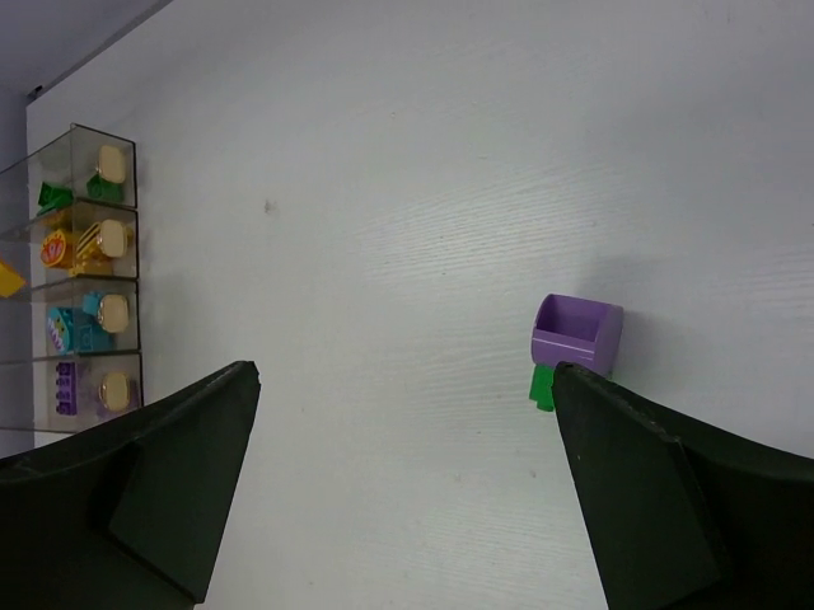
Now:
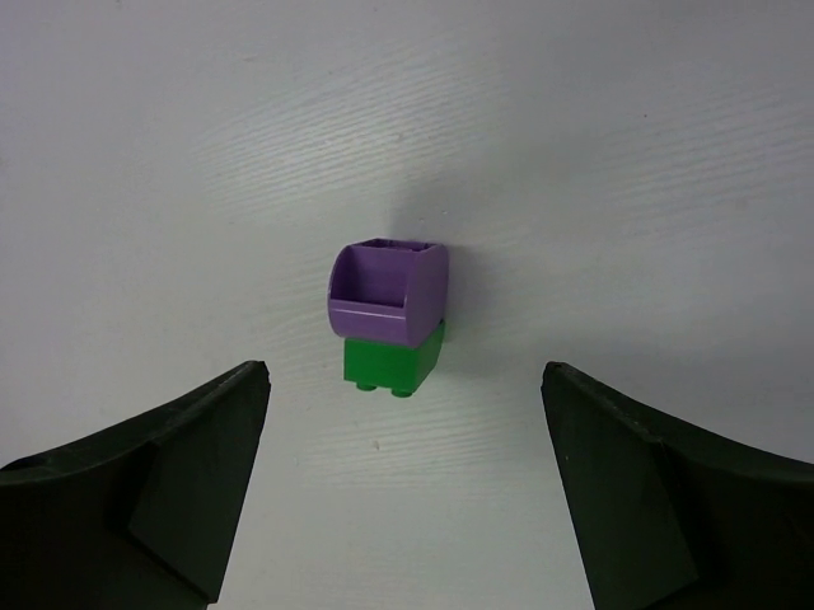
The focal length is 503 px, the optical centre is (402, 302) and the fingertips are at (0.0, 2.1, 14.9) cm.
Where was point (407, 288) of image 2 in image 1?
[599, 329]
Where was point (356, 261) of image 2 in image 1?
[557, 306]
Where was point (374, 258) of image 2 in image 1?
[572, 305]
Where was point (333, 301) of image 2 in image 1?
[538, 331]
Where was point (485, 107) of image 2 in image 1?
[668, 207]
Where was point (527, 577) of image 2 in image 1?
out of view
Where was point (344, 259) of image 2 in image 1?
[548, 303]
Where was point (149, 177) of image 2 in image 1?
[385, 233]
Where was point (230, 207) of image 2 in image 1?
[446, 262]
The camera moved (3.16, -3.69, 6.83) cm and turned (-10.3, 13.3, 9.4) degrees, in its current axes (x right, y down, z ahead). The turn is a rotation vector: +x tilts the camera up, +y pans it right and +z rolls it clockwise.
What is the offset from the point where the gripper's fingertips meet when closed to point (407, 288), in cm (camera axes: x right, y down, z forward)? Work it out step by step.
Match in image 1: (599, 329)
Lens distortion: small
With the camera's turn undone = (599, 329) rotated by (10.3, -13.3, -9.4) degrees = (470, 218)
Parallax in y = 218 - 288 = -70 px
Pixels from centre = 218 - 302 = -84 px
Depth = (focal length * move down - pixels from centre * move ahead) / parallax = (503 * (-3.69) - (-84) * 6.83) / (-70) = (-1856.07 - (-573.72)) / (-70) = -1282.35 / (-70) = 18.3 cm
Right of the camera = (x - centre x) * depth / focal length = (407 - 402) * 18.3 / 503 = 0.2 cm
Down from the camera = (y - centre y) * depth / focal length = (288 - 302) * 18.3 / 503 = -0.5 cm
Offset = (right, down, depth) - fingertips = (0.2, -0.5, 18.3) - (0.0, 2.1, 14.9) = (0.2, -2.6, 3.4) cm
Would the fingertips close on that exact spot? no
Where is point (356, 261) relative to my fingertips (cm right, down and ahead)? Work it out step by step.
Match in image 1: (557, 306)
Lens distortion: small
With the camera's turn undone = (557, 306) rotated by (10.3, -13.3, -9.4) degrees = (429, 201)
Parallax in x = 429 - 356 = 73 px
Pixels from centre = 429 - 402 = 27 px
Depth = (focal length * move right - pixels from centre * move ahead) / parallax = (503 * 3.16 - 27 * 6.83) / 73 = (1589.48 - 184.41) / 73 = 1405.07 / 73 = 19.2 cm
Right of the camera = (x - centre x) * depth / focal length = (356 - 402) * 19.2 / 503 = -1.8 cm
Down from the camera = (y - centre y) * depth / focal length = (261 - 302) * 19.2 / 503 = -1.6 cm
Offset = (right, down, depth) - fingertips = (-1.8, -1.6, 19.2) - (0.0, 2.1, 14.9) = (-1.8, -3.7, 4.3) cm
Would the fingertips close on that exact spot? no
